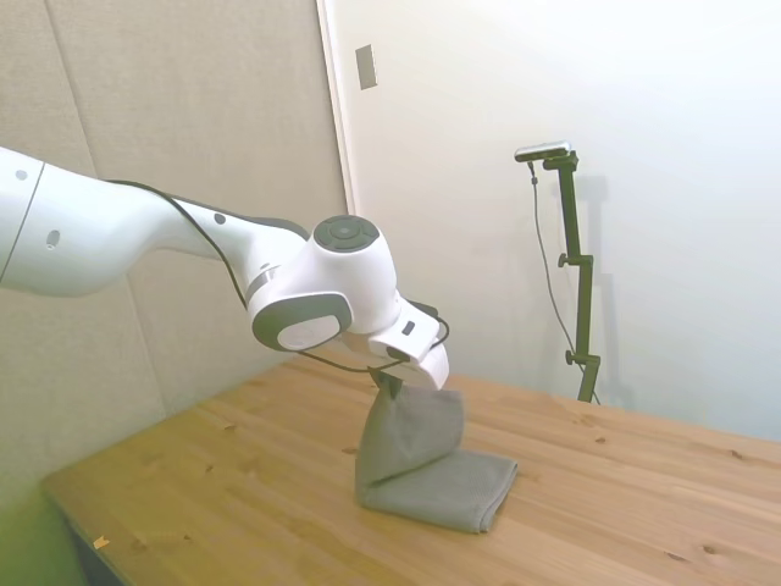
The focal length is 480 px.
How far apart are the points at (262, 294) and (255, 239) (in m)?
0.090
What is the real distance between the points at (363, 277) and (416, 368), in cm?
17.7
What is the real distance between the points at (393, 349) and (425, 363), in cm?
4.5
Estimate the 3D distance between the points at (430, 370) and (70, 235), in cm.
40.7
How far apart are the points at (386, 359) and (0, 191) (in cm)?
44.7
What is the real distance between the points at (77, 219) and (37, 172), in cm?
4.7
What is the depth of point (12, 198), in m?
0.356
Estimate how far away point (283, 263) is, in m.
0.546
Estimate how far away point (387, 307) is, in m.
0.575
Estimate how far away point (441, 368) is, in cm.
62.9
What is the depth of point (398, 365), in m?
0.653
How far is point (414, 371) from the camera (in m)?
0.643
